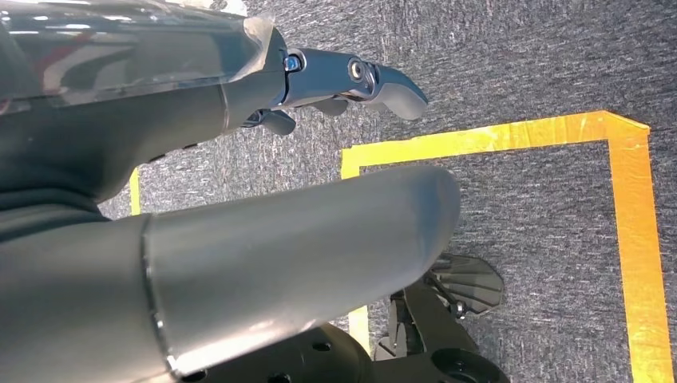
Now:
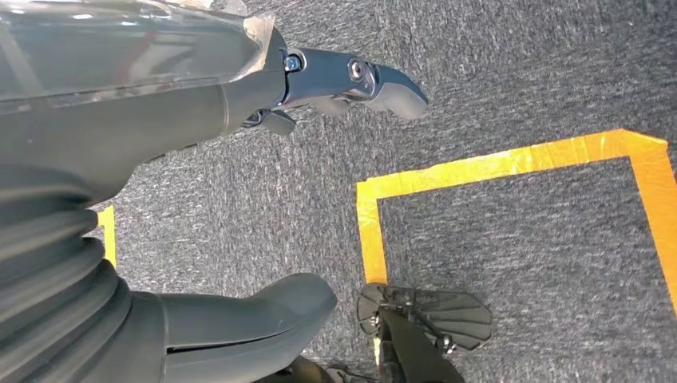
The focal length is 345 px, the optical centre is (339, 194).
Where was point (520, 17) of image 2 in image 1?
out of view
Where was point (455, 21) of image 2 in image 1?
out of view
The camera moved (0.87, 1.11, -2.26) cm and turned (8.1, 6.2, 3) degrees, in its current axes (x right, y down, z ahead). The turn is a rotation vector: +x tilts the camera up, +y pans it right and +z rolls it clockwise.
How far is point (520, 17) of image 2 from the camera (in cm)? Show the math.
In image 1: out of view, so can't triangulate
Depth by eye ≈ 54.1 cm
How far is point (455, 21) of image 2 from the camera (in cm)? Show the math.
In image 1: out of view, so can't triangulate
Depth by eye ≈ 57.5 cm
